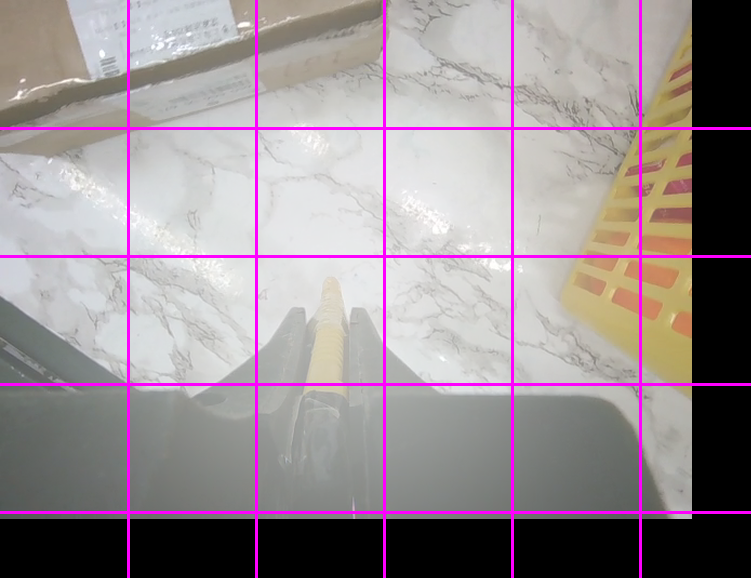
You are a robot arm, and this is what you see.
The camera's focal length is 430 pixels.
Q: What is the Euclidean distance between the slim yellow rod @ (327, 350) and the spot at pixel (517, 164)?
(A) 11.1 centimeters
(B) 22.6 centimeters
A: (B) 22.6 centimeters
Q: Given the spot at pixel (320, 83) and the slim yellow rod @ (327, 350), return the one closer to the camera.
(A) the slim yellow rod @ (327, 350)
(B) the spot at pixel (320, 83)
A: (A) the slim yellow rod @ (327, 350)
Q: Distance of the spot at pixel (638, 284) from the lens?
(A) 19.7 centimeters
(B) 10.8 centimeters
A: (A) 19.7 centimeters
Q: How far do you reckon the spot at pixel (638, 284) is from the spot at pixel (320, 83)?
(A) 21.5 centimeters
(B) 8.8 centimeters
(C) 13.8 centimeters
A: (A) 21.5 centimeters
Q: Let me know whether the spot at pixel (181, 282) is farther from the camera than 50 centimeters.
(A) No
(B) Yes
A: (A) No
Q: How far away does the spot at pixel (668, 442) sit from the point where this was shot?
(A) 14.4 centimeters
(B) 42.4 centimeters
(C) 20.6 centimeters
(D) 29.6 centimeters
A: (D) 29.6 centimeters
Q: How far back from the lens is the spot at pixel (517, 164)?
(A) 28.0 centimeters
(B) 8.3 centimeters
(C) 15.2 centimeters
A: (A) 28.0 centimeters
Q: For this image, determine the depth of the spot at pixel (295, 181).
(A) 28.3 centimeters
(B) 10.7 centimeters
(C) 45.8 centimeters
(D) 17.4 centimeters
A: (A) 28.3 centimeters
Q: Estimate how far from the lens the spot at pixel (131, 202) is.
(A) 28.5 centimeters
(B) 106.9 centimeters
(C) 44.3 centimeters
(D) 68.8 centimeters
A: (A) 28.5 centimeters
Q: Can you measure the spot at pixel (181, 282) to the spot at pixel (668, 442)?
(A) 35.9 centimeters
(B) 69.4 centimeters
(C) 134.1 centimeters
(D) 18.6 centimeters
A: (A) 35.9 centimeters
